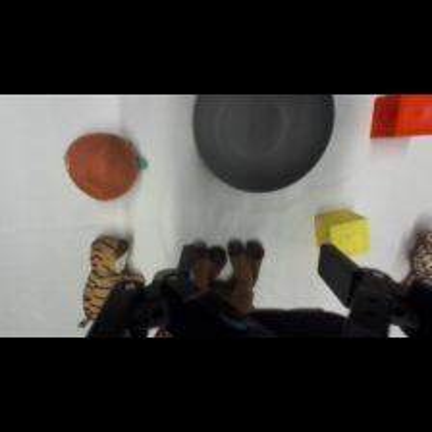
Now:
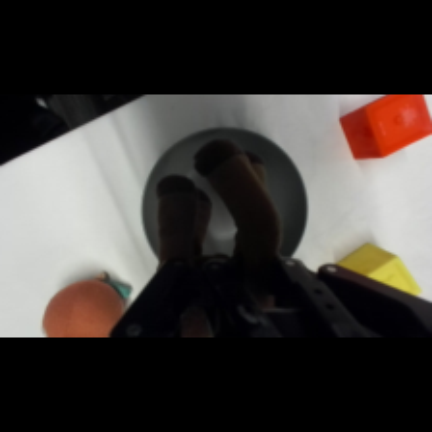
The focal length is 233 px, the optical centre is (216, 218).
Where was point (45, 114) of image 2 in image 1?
out of view
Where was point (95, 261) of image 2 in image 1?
[124, 126]
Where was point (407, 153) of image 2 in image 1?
[408, 152]
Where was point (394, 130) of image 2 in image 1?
[412, 119]
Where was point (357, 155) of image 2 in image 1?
[374, 133]
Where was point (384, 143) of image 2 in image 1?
[401, 127]
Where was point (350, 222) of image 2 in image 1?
[341, 187]
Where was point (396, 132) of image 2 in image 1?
[413, 121]
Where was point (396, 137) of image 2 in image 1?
[411, 126]
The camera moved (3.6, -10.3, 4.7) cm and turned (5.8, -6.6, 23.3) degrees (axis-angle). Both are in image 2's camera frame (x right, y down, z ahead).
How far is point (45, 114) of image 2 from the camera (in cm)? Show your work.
Same point in image 1: out of view, so can't triangulate
Estimated depth ≈ 111.1 cm
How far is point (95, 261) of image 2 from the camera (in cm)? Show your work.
Same point in image 1: (124, 126)
Lens distortion: small
With the camera's turn undone = (124, 126) rotated by (-5.8, 6.6, -23.3) degrees = (133, 190)
Disparity in y = 190 − 261 = -71 px
Pixels from centre = 190 − 218 = -28 px
Depth = (focal length × move down − pixels from centre × move ahead) / disparity = (233 × (-10.3) − (-28) × 4.7) / (-71) = (-2399.9 − (-131.6)) / (-71) = -2268.3 / (-71) = 31.9 cm
